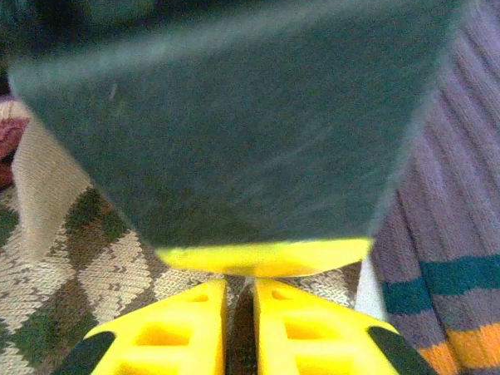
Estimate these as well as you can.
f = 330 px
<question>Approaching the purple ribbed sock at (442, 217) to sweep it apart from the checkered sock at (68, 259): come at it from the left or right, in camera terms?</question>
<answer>left</answer>
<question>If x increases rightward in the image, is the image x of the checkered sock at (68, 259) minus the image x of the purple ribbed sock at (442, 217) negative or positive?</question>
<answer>negative</answer>
